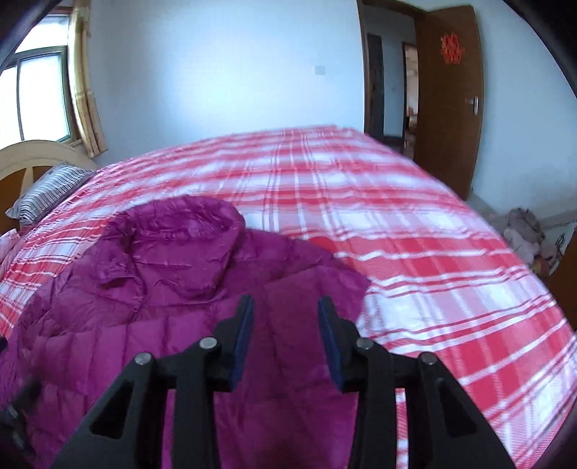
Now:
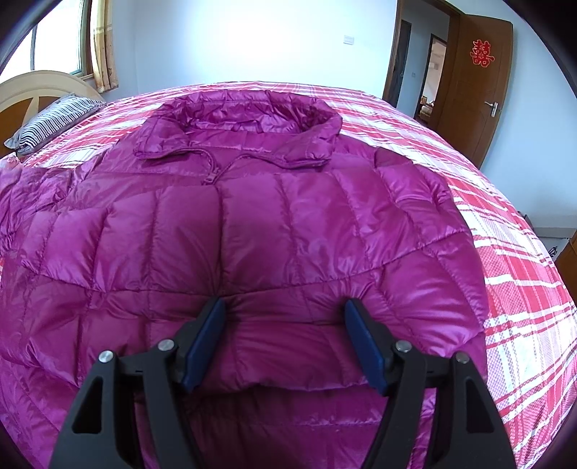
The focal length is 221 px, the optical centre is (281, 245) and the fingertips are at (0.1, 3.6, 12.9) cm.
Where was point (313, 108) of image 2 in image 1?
[220, 213]
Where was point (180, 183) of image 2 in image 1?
[116, 314]
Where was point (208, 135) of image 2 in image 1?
[146, 248]
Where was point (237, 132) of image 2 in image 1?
[169, 241]
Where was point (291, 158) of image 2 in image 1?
[189, 288]
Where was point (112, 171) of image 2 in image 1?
[79, 287]
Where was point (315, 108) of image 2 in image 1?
[221, 214]
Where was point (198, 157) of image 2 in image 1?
[132, 283]
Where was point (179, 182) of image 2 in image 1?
[117, 310]
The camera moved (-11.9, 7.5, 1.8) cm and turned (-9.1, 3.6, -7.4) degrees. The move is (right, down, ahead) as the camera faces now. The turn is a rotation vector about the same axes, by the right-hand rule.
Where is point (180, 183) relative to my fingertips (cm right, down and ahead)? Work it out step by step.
Match in image 1: (116, 314)
Lens distortion: too large to triangulate
Depth ≈ 17.2 cm
Right of the camera ≈ -8.8 cm
Down from the camera ≈ -5.4 cm
Offset = (right, down, depth) - fingertips = (-8.8, -5.4, 17.2) - (0.1, 3.6, 12.9) = (-8.9, -9.0, 4.3) cm
Between the fingers? no
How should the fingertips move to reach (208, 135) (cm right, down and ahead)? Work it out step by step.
Match in image 1: (146, 248)
Lens distortion: too large to triangulate
Depth ≈ 24.5 cm
Right of the camera ≈ -9.3 cm
Down from the camera ≈ -14.0 cm
Offset = (right, down, depth) - fingertips = (-9.3, -14.0, 24.5) - (0.1, 3.6, 12.9) = (-9.4, -17.6, 11.6) cm
Between the fingers? no
